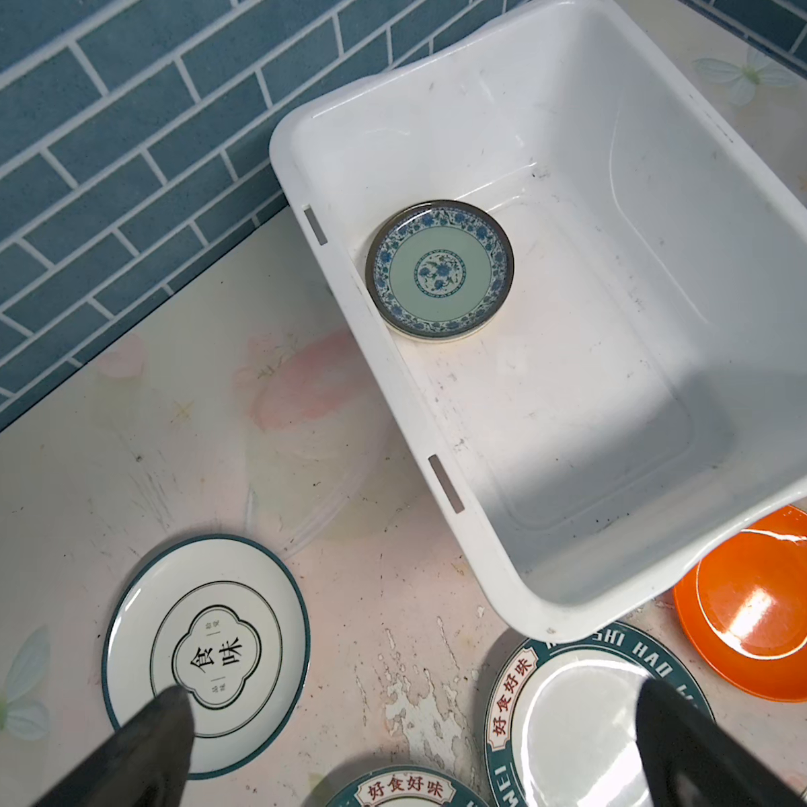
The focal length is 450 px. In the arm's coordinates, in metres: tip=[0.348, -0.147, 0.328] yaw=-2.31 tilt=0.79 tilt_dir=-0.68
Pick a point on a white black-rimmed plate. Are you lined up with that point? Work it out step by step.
White black-rimmed plate: at (211, 617)
Going straight down, the gripper lands at: (427, 628)
Gap right in the image ≈ -0.193 m
Gap up in the image ≈ 0.010 m
Image right, in the arm's axes = (cos(yaw), sin(yaw)) = (cos(-2.31), sin(-2.31)) = (-0.674, -0.739)
Image up, in the arm's axes = (-sin(yaw), cos(yaw)) = (0.739, -0.674)
Move = gap right × image right + gap up × image up = -0.193 × (-0.674, -0.739) + 0.010 × (0.739, -0.674) = (0.137, 0.136) m
Target = tip + move = (0.348, -0.147) + (0.137, 0.136) = (0.485, -0.011) m
Length of the move = √(0.137² + 0.136²) = 0.193 m
Lined up (within 0.02 m)? 0.193 ≥ 0.02, so no
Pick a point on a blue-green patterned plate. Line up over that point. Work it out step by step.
Blue-green patterned plate: at (440, 261)
Going straight down, the gripper lands at: (427, 628)
Gap right in the image ≈ 0.018 m
Gap up in the image ≈ 0.332 m
Image right, in the arm's axes = (cos(yaw), sin(yaw)) = (cos(-2.31), sin(-2.31)) = (-0.674, -0.739)
Image up, in the arm's axes = (-sin(yaw), cos(yaw)) = (0.739, -0.674)
Move = gap right × image right + gap up × image up = 0.018 × (-0.674, -0.739) + 0.332 × (0.739, -0.674) = (0.233, -0.237) m
Target = tip + move = (0.348, -0.147) + (0.233, -0.237) = (0.581, -0.384) m
Length of the move = √(0.233² + (-0.237)²) = 0.332 m
Lined up before the move (within 0.02 m)? 0.332 ≥ 0.02, so no
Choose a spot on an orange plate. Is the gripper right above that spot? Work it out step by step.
Orange plate: at (772, 603)
Going straight down, the gripper lands at: (427, 628)
Gap right in the image ≈ 0.293 m
Gap up in the image ≈ 0.019 m
Image right, in the arm's axes = (cos(yaw), sin(yaw)) = (cos(-2.31), sin(-2.31)) = (-0.674, -0.739)
Image up, in the arm's axes = (-sin(yaw), cos(yaw)) = (0.739, -0.674)
Move = gap right × image right + gap up × image up = 0.293 × (-0.674, -0.739) + 0.019 × (0.739, -0.674) = (-0.183, -0.229) m
Target = tip + move = (0.348, -0.147) + (-0.183, -0.229) = (0.165, -0.376) m
Length of the move = √((-0.183)² + (-0.229)²) = 0.293 m
Lined up (within 0.02 m)? 0.293 ≥ 0.02, so no
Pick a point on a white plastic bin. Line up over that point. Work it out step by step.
White plastic bin: at (695, 371)
Going straight down, the gripper lands at: (427, 628)
Gap right in the image ≈ 0.258 m
Gap up in the image ≈ 0.214 m
Image right, in the arm's axes = (cos(yaw), sin(yaw)) = (cos(-2.31), sin(-2.31)) = (-0.674, -0.739)
Image up, in the arm's axes = (-sin(yaw), cos(yaw)) = (0.739, -0.674)
Move = gap right × image right + gap up × image up = 0.258 × (-0.674, -0.739) + 0.214 × (0.739, -0.674) = (-0.016, -0.335) m
Target = tip + move = (0.348, -0.147) + (-0.016, -0.335) = (0.332, -0.482) m
Length of the move = √((-0.016)² + (-0.335)²) = 0.335 m
Lined up before the move (within 0.02 m)? 0.335 ≥ 0.02, so no
